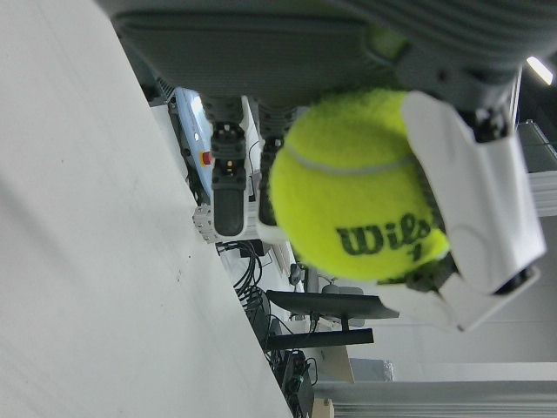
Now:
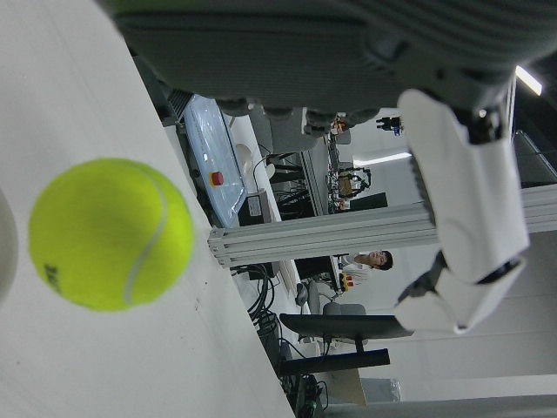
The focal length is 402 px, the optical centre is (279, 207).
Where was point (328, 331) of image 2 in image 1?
[315, 309]
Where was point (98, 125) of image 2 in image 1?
[82, 103]
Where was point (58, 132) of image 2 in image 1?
[42, 109]
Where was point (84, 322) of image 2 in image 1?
[64, 284]
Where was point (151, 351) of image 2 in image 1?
[131, 315]
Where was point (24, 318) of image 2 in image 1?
[6, 277]
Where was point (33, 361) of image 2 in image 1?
[14, 316]
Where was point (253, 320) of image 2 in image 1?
[240, 295]
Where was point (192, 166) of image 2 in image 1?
[184, 146]
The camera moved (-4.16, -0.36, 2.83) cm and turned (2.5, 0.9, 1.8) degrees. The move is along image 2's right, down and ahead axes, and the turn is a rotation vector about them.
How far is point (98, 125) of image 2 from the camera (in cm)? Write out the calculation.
Match in image 1: (82, 103)
Lens distortion: small
Without the rotation = (82, 103) rotated by (-2.5, -0.9, -1.8) degrees = (73, 127)
Shift in x = 73 - 98 = -25 px
Pixels from centre = 73 - 279 = -206 px
Depth = (focal length * move right - pixels from centre * move ahead) / shift = (402 * (-4.16) - (-206) * 2.83) / (-25) = (-1672.32 - (-582.98)) / (-25) = -1089.34 / (-25) = 43.6 cm
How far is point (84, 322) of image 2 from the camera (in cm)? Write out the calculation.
Match in image 1: (64, 284)
Lens distortion: small
Without the rotation = (64, 284) rotated by (-2.5, -0.9, -1.8) degrees = (57, 310)
Shift in x = 57 - 84 = -27 px
Pixels from centre = 57 - 279 = -222 px
Depth = (focal length * move right - pixels from centre * move ahead) / shift = (402 * (-4.16) - (-222) * 2.83) / (-27) = (-1672.32 - (-628.26)) / (-27) = -1044.06 / (-27) = 38.7 cm
